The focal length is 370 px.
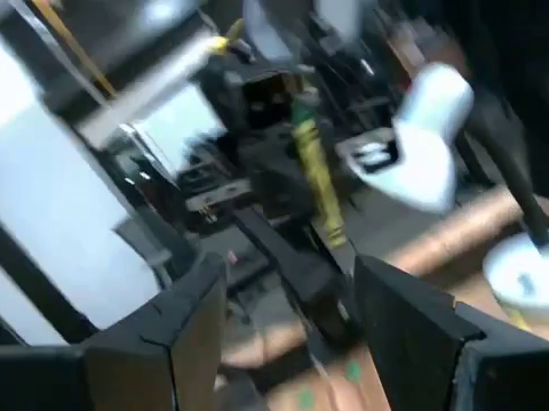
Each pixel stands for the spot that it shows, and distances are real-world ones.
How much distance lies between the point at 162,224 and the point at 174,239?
166mm

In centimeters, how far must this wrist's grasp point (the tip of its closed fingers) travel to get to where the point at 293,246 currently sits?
51.4

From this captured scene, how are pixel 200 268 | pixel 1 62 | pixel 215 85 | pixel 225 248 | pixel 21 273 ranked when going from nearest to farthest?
pixel 200 268 → pixel 215 85 → pixel 21 273 → pixel 225 248 → pixel 1 62

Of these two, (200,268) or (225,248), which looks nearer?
(200,268)

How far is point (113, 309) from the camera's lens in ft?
11.096

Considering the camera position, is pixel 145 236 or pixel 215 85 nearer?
pixel 215 85

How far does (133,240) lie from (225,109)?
2642mm

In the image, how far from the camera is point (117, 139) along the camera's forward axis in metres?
3.409

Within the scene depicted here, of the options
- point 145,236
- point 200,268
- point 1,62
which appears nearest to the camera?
point 200,268

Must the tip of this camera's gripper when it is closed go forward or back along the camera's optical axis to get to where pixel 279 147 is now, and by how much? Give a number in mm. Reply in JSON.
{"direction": "forward", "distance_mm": 175}

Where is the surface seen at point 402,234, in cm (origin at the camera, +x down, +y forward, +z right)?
(18.6, 240.5, 81.5)

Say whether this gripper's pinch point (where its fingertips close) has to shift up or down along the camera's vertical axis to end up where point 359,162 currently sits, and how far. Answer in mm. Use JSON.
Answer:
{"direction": "up", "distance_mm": 55}

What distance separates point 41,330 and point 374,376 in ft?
8.534

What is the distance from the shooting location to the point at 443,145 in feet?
1.481

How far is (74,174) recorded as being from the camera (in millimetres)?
3303

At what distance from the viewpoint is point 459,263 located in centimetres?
61.5

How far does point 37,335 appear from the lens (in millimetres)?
2395

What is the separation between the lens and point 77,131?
3.363m

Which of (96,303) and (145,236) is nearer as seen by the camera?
(145,236)

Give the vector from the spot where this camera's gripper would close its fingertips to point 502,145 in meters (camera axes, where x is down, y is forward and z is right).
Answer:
(-0.093, 0.360, 0.277)

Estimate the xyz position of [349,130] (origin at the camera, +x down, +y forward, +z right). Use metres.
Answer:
(-0.063, 0.316, 0.063)

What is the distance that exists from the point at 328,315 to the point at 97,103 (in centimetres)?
330.7

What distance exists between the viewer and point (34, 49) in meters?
3.063

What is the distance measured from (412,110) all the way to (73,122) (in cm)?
355.3

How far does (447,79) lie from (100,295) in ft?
11.639

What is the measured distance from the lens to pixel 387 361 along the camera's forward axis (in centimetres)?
8.6

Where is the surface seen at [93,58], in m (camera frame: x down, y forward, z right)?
(-1.226, 3.016, -1.513)
